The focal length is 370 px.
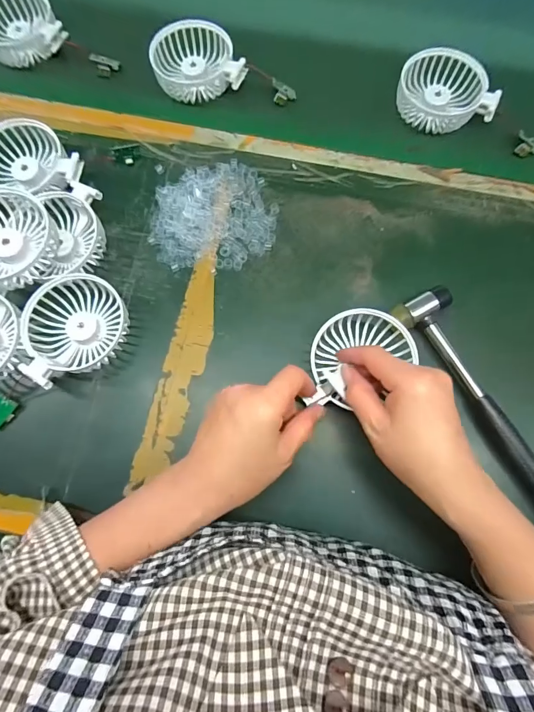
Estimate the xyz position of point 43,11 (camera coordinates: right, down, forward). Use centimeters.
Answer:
(-25.1, -38.7, 42.0)

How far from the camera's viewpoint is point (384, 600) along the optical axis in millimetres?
186

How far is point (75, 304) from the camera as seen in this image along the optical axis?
36.4 cm

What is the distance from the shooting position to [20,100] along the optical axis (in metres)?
0.43

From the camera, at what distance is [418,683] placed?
188mm

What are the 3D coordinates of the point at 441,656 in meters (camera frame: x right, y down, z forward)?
(0.082, 0.142, 0.177)

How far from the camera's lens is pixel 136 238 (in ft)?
1.26

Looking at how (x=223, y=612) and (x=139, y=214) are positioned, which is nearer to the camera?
(x=223, y=612)

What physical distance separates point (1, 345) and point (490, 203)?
502 millimetres

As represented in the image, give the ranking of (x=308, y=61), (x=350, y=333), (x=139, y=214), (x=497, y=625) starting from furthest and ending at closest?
(x=308, y=61), (x=139, y=214), (x=350, y=333), (x=497, y=625)

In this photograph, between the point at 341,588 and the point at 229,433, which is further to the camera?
the point at 229,433

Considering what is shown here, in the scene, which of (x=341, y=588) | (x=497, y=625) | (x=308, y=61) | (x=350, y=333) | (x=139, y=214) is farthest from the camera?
(x=308, y=61)

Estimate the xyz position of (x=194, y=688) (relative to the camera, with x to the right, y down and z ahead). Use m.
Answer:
(-0.033, 0.152, 0.171)

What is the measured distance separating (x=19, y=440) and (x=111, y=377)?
9.6 centimetres

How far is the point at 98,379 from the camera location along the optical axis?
355 millimetres

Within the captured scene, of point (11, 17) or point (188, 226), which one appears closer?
point (188, 226)

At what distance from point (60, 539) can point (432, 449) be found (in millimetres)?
258

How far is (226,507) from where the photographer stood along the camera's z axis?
10.15 inches

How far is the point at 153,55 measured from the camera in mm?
405

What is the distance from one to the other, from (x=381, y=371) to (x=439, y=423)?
5.1cm

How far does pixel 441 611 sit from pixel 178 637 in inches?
5.91

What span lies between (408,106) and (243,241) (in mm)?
240

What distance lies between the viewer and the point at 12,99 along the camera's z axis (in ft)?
1.42
